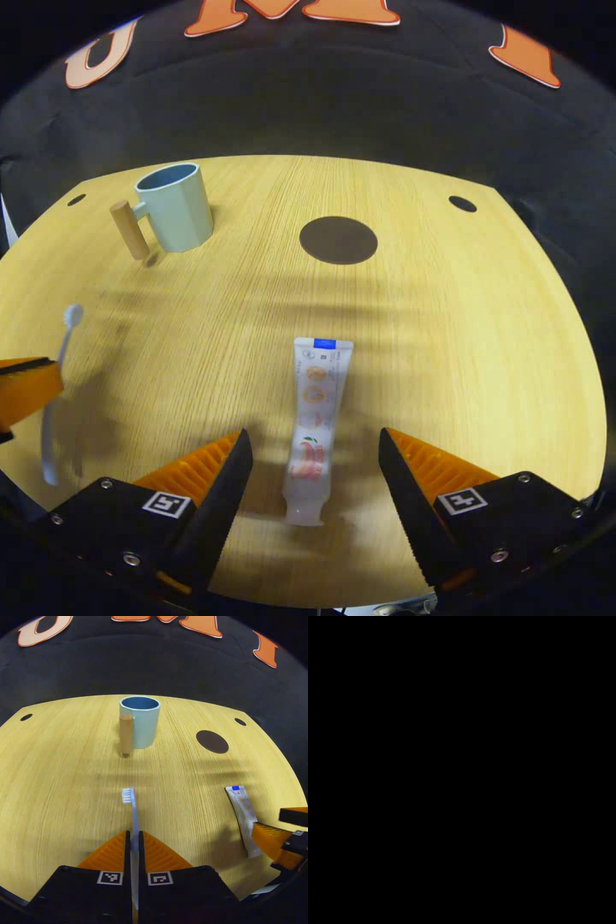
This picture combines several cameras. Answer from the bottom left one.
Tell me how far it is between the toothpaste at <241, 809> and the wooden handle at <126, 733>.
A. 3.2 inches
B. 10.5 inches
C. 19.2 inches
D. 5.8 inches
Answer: B
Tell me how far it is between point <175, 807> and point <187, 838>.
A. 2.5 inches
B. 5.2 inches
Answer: A
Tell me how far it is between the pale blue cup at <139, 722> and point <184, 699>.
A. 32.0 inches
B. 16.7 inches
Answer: B
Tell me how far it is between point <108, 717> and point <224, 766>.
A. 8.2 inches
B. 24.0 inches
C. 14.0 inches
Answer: C
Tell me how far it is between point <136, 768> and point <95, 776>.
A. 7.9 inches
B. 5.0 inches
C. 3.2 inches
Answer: C
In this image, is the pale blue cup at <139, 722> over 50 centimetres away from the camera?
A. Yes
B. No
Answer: B
